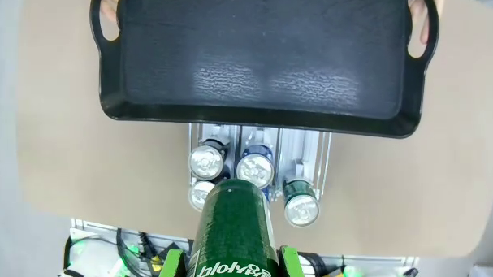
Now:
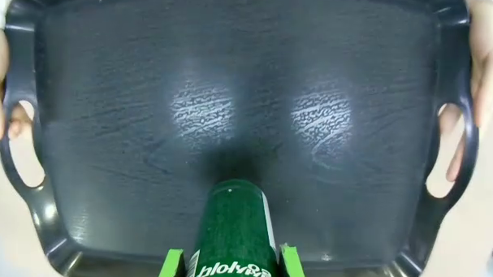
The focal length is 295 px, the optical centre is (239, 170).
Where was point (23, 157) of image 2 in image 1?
[67, 85]
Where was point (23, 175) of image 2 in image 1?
[64, 102]
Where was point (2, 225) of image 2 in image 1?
[28, 157]
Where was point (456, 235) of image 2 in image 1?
[454, 180]
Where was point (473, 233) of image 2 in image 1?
[470, 181]
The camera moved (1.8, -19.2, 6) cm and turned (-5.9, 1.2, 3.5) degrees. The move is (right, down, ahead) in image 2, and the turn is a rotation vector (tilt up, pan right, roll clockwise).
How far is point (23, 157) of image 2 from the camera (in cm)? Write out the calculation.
Match in image 1: (67, 85)
Lens distortion: too large to triangulate
Depth by eye ≈ 46.2 cm
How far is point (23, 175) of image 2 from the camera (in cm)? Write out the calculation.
Match in image 1: (64, 102)
Lens distortion: too large to triangulate
Depth by eye ≈ 47.6 cm
